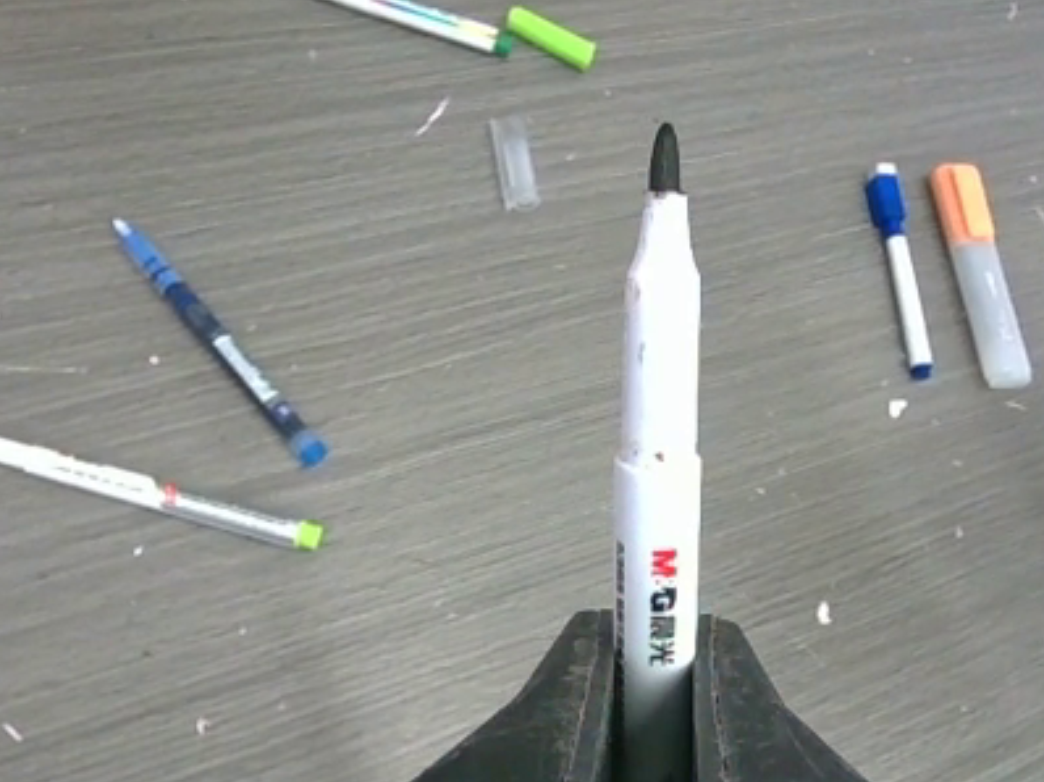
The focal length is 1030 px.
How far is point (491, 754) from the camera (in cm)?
9.2
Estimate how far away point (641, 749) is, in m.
0.124
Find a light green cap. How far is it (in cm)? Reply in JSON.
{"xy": [539, 30], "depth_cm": 46.2}
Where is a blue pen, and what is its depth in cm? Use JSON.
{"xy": [310, 450], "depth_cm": 37.8}
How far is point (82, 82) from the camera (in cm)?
40.0
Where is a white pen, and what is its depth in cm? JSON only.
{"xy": [654, 481], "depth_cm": 11.5}
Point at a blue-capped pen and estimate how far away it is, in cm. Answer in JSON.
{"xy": [882, 187], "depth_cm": 49.1}
